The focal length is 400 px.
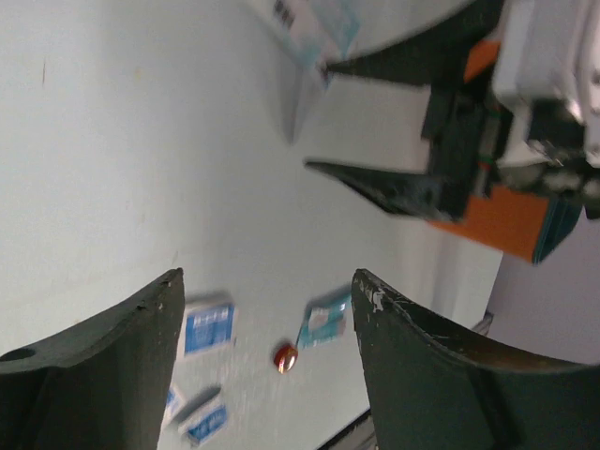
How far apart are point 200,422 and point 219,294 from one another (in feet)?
0.365

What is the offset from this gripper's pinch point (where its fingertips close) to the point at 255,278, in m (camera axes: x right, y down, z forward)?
(-0.023, 0.024, 0.170)

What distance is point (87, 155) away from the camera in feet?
0.646

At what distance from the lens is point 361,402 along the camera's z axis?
1.814 ft

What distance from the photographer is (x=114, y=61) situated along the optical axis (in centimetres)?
19.3

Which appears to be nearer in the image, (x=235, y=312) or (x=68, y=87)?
(x=68, y=87)

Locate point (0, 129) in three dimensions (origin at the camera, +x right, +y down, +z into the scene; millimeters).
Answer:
(-131, -42, 166)

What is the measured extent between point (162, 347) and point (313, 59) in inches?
9.45

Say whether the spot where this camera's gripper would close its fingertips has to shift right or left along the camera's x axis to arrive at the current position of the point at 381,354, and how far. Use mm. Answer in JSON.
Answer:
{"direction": "right", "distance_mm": 34}

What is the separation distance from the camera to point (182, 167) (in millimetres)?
239

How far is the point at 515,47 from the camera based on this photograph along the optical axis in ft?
0.526

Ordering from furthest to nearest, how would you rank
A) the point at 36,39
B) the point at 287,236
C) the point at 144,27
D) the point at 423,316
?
the point at 287,236
the point at 144,27
the point at 36,39
the point at 423,316

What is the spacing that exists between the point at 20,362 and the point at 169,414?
0.266m

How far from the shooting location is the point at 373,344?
0.117 m

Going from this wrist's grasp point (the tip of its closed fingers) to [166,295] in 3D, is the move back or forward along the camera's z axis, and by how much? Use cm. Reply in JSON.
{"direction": "back", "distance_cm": 3.2}

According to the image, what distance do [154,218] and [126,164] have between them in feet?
0.124

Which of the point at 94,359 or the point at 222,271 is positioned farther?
the point at 222,271

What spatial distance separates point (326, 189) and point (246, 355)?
15.7cm

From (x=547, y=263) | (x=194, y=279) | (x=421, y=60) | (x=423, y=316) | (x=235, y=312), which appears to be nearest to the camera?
(x=423, y=316)

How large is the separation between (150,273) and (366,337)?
167 millimetres

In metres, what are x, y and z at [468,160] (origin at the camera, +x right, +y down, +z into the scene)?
(0.089, -0.034, 0.222)

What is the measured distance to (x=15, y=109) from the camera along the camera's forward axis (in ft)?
0.551

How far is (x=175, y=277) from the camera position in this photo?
0.424 feet

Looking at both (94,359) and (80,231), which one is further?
(80,231)

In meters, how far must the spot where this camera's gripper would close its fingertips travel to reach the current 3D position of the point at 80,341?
0.078

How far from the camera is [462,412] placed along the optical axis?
64 mm

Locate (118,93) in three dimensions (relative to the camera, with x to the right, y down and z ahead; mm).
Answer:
(-93, -67, 199)
